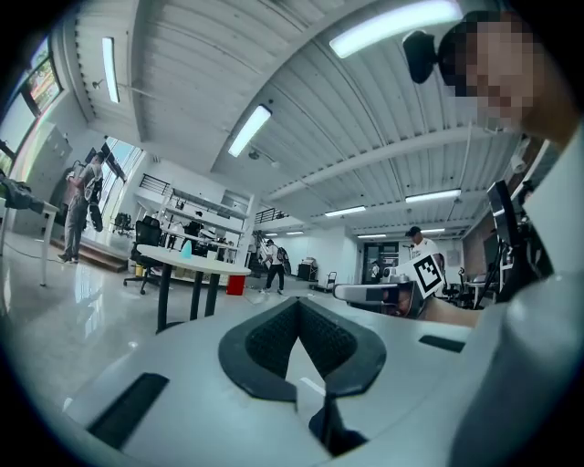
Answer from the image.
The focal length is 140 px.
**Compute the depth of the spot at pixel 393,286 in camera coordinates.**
Around 0.18 metres

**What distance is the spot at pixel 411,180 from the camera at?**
Around 2.31 metres

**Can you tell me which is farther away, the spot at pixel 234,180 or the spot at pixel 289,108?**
The spot at pixel 234,180

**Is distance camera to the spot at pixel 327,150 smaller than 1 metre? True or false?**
False

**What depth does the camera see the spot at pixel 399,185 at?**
Around 2.58 metres

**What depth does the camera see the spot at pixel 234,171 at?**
Around 3.28 metres

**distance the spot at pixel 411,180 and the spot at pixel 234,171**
Around 4.21 metres

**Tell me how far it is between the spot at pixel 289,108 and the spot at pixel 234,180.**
Around 2.58 metres

